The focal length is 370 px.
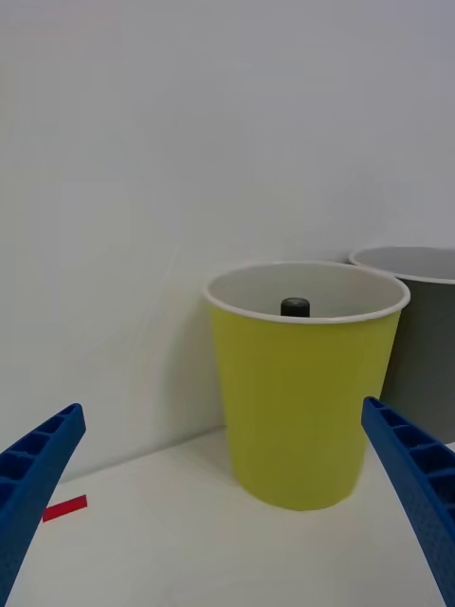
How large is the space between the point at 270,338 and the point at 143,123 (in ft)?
0.830

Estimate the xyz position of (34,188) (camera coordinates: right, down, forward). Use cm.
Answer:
(-17.7, -10.8, 34.1)

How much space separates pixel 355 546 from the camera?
35.3 cm

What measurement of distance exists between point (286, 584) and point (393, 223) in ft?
1.614

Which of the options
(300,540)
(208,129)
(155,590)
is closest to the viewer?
(155,590)

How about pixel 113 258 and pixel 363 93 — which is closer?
pixel 113 258

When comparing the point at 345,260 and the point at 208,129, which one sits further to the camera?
the point at 345,260

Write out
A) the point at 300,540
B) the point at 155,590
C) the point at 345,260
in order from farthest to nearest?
1. the point at 345,260
2. the point at 300,540
3. the point at 155,590

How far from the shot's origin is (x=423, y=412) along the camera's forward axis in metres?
0.462

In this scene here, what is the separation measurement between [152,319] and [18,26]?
0.293m

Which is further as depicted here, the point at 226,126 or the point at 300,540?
the point at 226,126

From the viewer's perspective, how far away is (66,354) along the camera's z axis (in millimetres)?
398

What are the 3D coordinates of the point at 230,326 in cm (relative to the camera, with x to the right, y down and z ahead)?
(0.4, 1.9, 33.7)

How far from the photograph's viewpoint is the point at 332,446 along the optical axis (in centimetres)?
36.0

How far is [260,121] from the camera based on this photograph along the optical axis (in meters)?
0.438

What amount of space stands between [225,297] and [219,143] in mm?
175

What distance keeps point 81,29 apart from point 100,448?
43.9cm

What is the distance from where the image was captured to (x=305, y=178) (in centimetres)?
48.3

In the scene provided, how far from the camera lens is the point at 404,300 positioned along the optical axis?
328 mm

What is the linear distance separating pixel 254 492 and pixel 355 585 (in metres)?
0.128

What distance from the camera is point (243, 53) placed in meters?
0.409

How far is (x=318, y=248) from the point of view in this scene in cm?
51.9

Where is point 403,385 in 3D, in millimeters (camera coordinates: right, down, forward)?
(219, 99, 458)
